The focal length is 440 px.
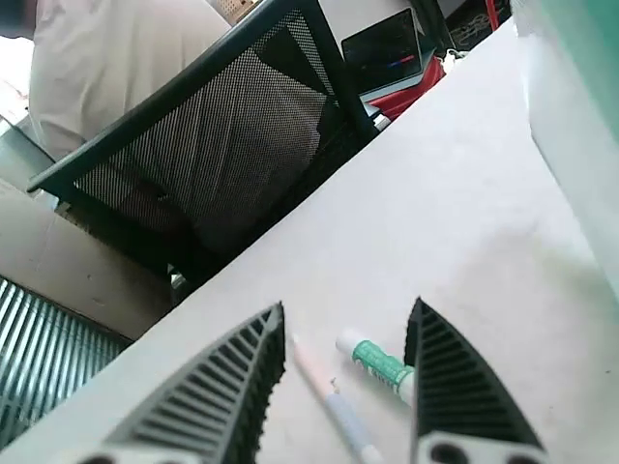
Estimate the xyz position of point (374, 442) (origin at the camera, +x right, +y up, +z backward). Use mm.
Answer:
(40, -132, -271)

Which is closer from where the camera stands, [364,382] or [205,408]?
[205,408]

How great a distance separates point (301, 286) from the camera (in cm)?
42.0

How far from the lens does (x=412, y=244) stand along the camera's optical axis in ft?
1.204

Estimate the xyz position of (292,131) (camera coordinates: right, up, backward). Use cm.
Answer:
(-2.7, 14.9, -67.6)

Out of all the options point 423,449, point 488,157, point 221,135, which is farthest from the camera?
point 221,135

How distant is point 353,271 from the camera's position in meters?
0.390

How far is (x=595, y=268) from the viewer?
0.851ft

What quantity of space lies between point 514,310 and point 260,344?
0.219m

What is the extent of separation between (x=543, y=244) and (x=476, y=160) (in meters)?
0.114

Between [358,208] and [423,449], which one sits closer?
[423,449]

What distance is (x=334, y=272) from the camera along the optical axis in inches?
15.96

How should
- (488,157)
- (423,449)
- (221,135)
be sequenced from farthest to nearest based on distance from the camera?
(221,135), (488,157), (423,449)

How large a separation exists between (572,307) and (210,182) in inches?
21.03

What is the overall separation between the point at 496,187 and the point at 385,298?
4.94 inches

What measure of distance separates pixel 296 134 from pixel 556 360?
0.516 metres

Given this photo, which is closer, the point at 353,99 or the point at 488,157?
the point at 488,157

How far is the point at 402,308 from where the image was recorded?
0.330m

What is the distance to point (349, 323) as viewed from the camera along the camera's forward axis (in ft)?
1.158

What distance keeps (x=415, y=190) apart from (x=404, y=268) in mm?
88

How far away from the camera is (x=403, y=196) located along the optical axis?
0.412 meters

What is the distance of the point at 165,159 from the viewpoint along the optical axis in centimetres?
63.4

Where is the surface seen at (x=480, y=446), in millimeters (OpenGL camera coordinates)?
(30, -39, -78)
